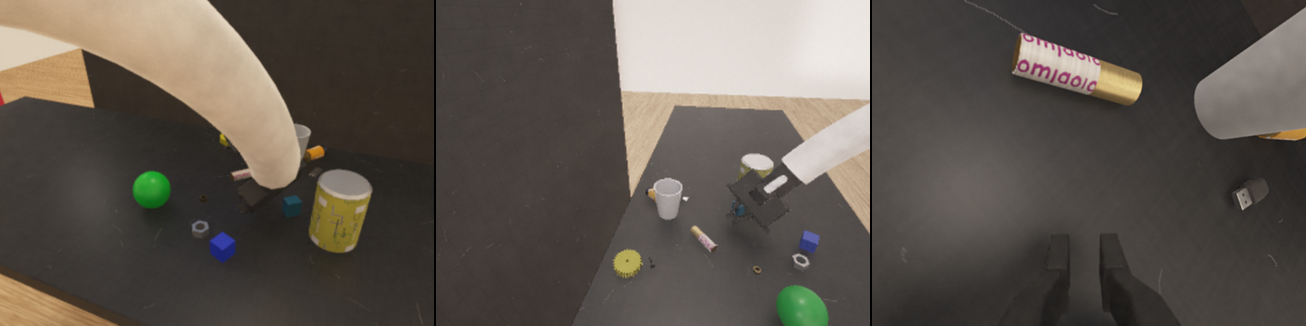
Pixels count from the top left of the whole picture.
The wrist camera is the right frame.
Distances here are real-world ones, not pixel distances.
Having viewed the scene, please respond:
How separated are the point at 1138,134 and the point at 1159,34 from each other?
0.247 ft

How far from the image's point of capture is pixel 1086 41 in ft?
0.512

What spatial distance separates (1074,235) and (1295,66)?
0.132m

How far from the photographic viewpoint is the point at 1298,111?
0.457ft

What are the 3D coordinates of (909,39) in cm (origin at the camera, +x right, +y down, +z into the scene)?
(-7.5, -5.2, 11.3)

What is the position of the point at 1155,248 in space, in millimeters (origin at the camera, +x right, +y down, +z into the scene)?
(37, 48, 154)

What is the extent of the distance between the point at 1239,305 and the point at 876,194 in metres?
0.208

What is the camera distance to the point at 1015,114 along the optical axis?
0.129m

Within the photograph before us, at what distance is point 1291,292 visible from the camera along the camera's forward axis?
20.6cm

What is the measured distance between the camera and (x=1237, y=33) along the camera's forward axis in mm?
232

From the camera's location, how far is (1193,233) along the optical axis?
17.0 cm

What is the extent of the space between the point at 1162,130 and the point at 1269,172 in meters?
0.111

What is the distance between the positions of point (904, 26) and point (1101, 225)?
125 millimetres

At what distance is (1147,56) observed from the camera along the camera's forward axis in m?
0.177

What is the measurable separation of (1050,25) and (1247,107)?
0.391 ft

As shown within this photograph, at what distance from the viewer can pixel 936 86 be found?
0.115 meters

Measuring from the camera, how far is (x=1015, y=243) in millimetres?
119

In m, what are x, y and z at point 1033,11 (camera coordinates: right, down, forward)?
(-0.029, -0.079, 0.143)
